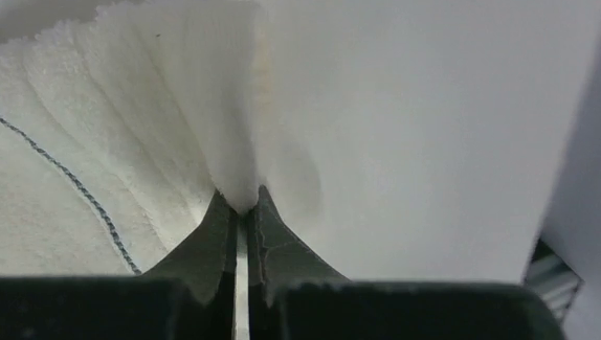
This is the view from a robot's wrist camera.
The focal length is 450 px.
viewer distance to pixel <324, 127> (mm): 186
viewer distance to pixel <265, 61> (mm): 154
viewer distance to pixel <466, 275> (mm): 332
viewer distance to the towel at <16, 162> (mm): 132
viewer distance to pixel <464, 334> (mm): 34
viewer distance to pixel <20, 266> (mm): 154
